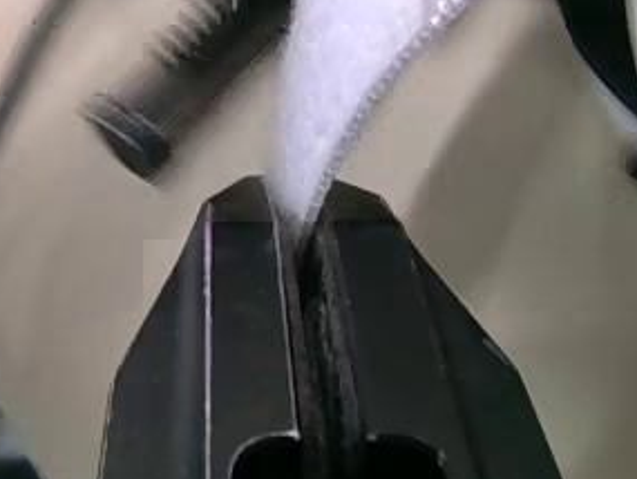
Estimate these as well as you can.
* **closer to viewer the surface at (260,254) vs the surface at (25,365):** the surface at (260,254)
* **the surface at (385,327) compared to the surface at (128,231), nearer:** the surface at (385,327)
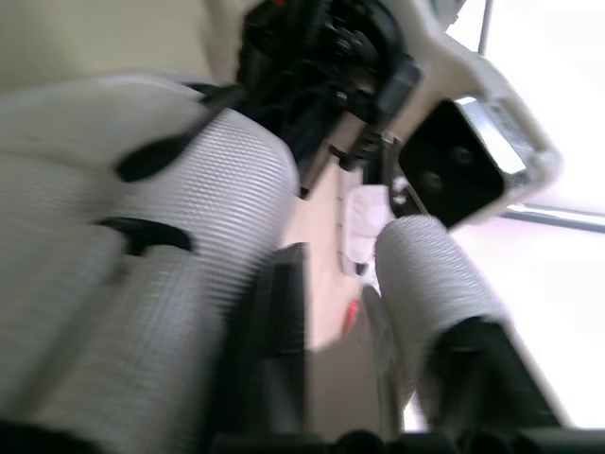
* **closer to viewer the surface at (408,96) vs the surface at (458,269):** the surface at (458,269)
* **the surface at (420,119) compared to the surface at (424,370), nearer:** the surface at (424,370)
